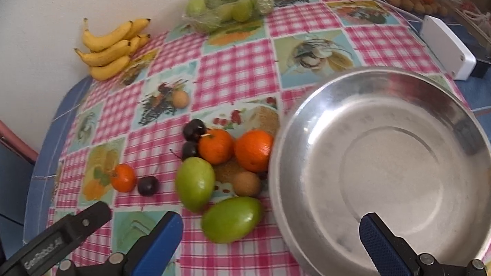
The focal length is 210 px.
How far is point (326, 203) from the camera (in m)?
0.184
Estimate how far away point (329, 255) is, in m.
0.157
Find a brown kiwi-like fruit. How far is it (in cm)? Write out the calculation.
Location: (247, 183)
Edge pixels: (231, 182), (260, 184)
Apparent size = sqrt((260 - 231)^2 + (184 - 182)^2) = 29 px
Real size ≈ 2.8 cm
Depth = focal length * real size / apparent size = 210 * 2.8 / 29 = 20.3 cm
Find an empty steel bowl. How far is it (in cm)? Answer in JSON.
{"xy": [387, 170], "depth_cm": 18.6}
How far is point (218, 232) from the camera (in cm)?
16.5
